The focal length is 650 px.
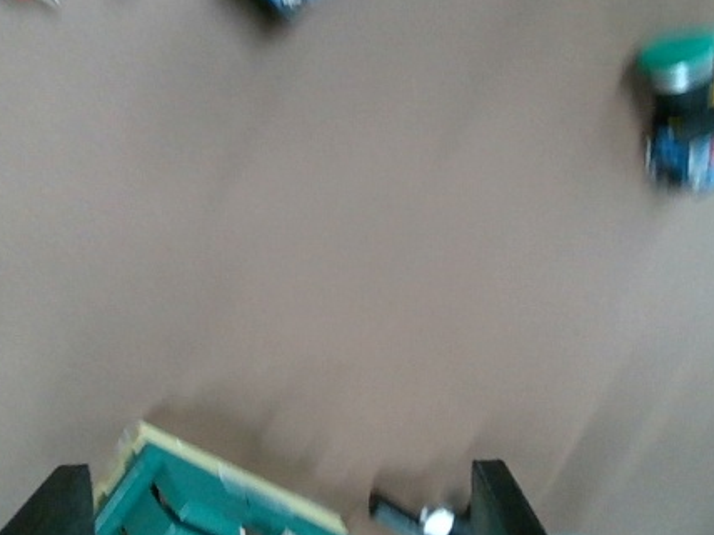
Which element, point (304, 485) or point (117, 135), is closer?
point (117, 135)

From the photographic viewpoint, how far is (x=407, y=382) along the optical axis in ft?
1.10

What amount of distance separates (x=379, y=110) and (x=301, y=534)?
195mm

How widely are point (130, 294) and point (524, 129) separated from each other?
0.20 metres

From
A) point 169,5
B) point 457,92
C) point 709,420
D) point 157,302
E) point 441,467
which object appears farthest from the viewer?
point 709,420

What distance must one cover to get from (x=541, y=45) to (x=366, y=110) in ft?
0.32

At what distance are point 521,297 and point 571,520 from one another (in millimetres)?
157

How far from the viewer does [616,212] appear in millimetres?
356

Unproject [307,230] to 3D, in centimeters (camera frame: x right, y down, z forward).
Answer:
(-2.2, -1.7, 29.2)

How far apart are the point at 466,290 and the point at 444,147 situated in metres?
0.07

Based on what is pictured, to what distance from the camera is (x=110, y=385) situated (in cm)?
27.6

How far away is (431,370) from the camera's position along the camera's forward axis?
0.34m

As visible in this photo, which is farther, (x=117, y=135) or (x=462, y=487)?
(x=462, y=487)

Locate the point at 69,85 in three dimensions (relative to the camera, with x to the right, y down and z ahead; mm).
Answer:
(-111, -70, 239)

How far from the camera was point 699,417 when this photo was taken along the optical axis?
42.5 cm

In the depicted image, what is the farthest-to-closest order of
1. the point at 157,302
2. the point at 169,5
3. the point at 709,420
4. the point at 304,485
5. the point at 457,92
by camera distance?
the point at 709,420, the point at 304,485, the point at 457,92, the point at 157,302, the point at 169,5

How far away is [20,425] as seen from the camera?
26.6cm

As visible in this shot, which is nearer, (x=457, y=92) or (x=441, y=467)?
(x=457, y=92)

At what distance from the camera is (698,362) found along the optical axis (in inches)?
16.20

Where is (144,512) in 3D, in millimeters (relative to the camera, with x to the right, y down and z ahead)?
(-87, 100, 263)

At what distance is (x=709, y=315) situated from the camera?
0.41m

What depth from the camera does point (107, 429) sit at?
281 millimetres

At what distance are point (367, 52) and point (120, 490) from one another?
0.702 feet
